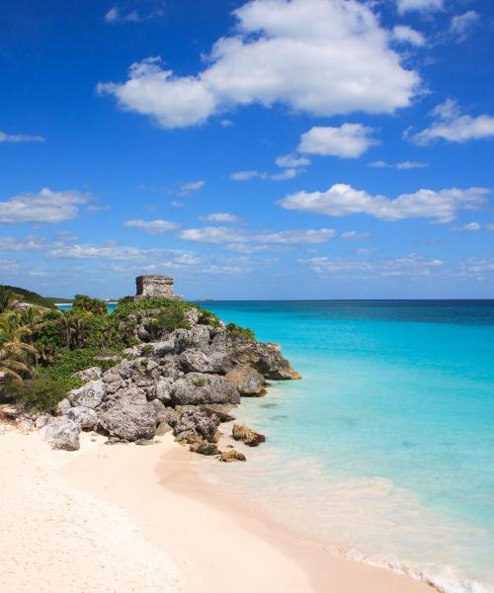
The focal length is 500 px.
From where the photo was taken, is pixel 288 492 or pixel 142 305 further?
pixel 142 305

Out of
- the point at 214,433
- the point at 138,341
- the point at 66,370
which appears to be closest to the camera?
the point at 214,433

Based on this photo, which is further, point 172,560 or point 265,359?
point 265,359

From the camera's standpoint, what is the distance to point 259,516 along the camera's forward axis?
9953mm

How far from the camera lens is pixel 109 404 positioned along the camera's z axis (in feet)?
53.3

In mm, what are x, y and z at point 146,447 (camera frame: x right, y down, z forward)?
(-2784, 4182, 13961)

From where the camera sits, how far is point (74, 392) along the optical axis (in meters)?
16.5

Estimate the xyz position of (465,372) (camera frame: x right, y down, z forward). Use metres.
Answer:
(11.86, 4.10, 27.27)

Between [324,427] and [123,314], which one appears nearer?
[324,427]

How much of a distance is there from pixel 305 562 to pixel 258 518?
5.73 feet

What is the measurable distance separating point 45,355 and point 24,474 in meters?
10.9

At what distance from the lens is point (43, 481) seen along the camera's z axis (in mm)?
10938

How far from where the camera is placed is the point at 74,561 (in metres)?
7.59

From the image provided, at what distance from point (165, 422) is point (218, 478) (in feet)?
14.2

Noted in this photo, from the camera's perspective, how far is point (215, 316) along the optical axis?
28359 millimetres

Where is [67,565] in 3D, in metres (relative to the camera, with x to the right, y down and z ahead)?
(-2.66, 4.00, 7.46)

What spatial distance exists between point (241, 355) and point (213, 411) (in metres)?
8.12

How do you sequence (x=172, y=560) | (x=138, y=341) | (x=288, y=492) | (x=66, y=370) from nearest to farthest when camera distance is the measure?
(x=172, y=560) < (x=288, y=492) < (x=66, y=370) < (x=138, y=341)

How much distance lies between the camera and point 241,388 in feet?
68.3

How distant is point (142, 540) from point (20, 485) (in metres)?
3.46

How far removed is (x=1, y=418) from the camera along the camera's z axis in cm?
1532

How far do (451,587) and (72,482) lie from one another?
7844mm

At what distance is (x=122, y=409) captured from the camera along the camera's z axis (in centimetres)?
1501
